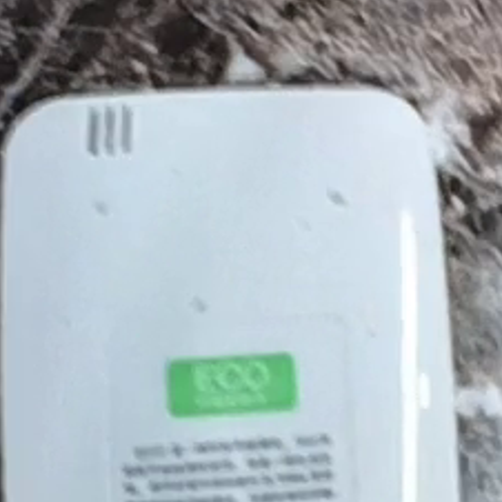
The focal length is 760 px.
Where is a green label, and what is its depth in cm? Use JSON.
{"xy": [225, 383], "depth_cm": 8.7}
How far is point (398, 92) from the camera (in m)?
0.112
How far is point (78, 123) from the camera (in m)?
0.090
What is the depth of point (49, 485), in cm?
8.5
